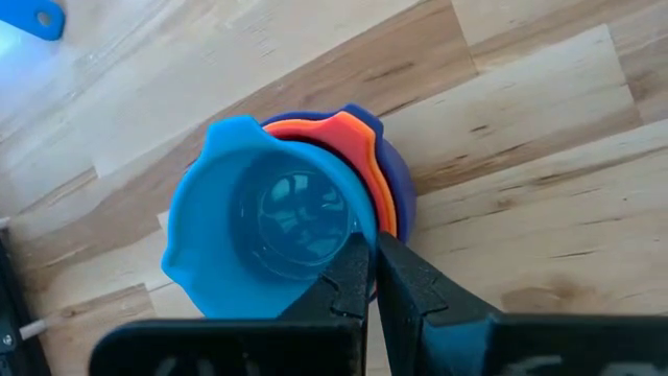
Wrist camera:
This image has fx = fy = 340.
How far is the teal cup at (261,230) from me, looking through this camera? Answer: 5.4 in.
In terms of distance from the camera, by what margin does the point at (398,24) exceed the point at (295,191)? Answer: 1.3 in.
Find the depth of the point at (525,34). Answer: 5.7 in.
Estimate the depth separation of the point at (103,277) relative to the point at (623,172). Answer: 5.6 in.
